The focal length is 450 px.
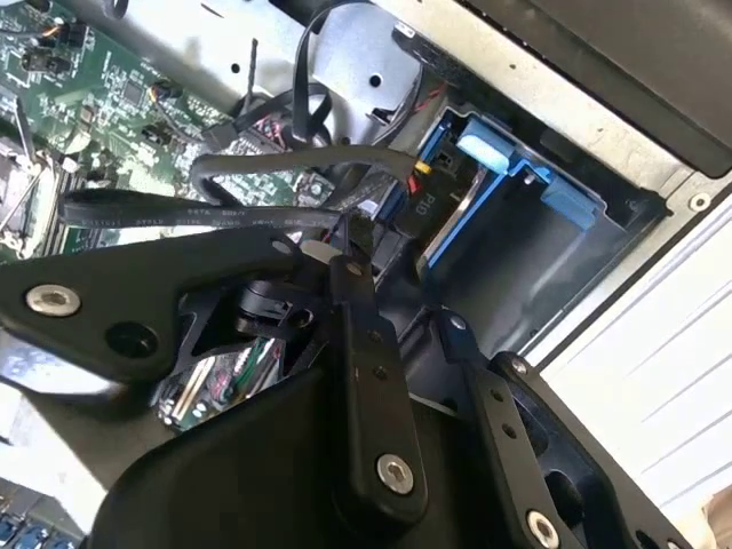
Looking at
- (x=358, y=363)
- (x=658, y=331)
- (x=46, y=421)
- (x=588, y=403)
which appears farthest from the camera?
(x=588, y=403)

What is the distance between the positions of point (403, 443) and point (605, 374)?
0.318m

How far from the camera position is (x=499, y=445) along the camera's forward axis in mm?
77

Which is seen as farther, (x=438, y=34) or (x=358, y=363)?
(x=438, y=34)

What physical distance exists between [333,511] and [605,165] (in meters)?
0.109

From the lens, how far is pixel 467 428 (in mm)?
84

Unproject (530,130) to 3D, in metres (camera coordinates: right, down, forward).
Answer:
(0.049, -0.042, 0.133)

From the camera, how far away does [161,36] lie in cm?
27.8

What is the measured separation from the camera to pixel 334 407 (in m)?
0.078

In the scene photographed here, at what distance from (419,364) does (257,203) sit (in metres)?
0.219

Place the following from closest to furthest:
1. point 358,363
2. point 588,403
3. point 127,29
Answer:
point 358,363 < point 127,29 < point 588,403

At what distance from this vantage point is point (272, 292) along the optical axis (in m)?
0.100

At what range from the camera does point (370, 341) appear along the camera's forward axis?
0.090 m

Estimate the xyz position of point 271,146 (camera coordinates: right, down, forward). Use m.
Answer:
(-0.057, -0.078, 0.279)

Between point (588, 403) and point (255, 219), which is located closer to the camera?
point (255, 219)

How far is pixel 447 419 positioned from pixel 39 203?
0.358m

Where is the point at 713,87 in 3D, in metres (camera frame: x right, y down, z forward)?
(0.084, -0.045, 0.107)

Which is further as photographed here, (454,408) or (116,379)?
(454,408)

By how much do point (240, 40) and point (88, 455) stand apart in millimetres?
273

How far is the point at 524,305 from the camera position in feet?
0.589

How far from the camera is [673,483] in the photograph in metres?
0.364

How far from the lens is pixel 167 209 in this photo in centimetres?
13.1

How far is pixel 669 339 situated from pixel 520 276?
19.2 cm
